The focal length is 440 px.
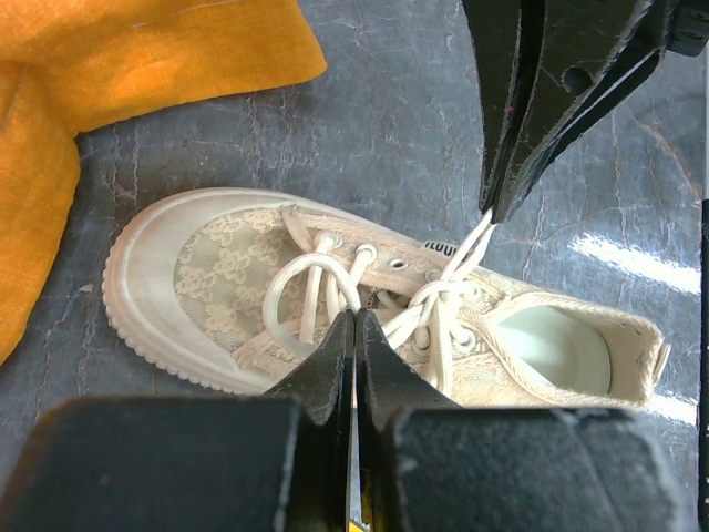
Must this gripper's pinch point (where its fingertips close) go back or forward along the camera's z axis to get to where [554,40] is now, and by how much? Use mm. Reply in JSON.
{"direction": "back", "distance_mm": 39}

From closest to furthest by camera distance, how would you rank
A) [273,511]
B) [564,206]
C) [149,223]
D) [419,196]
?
[273,511], [149,223], [419,196], [564,206]

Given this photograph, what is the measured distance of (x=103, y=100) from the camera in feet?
0.648

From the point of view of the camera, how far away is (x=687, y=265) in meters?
0.312

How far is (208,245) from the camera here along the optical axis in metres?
0.180

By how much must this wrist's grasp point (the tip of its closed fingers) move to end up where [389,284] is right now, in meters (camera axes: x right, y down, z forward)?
(0.013, -0.012, 0.029)

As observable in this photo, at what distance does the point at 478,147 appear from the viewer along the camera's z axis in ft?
0.946

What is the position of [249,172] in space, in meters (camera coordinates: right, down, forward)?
(-0.063, -0.053, 0.244)

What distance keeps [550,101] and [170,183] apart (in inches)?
7.43

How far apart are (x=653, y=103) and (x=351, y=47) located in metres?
0.247

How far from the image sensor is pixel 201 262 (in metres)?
0.178

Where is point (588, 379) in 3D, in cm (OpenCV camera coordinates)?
(11.3, 5.6, 21.4)

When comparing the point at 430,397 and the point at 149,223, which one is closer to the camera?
the point at 430,397

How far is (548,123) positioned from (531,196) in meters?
0.165

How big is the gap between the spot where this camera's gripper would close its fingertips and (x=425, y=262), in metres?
0.053

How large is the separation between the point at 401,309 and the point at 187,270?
8.8 centimetres

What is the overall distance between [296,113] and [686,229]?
0.294 meters

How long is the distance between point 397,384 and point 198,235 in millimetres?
123

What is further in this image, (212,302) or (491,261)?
(491,261)

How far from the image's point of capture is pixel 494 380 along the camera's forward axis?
0.170 metres

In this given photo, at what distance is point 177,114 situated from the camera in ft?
0.792

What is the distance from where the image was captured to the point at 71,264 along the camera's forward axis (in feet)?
0.688

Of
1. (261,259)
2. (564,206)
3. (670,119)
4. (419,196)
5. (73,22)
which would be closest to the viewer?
(73,22)

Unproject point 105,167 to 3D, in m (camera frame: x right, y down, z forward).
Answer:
(-0.133, -0.052, 0.225)

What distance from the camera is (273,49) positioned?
0.717ft

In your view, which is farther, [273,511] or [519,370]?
[519,370]

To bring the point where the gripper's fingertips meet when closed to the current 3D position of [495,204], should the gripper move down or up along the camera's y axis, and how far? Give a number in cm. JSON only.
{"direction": "up", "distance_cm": 4.4}
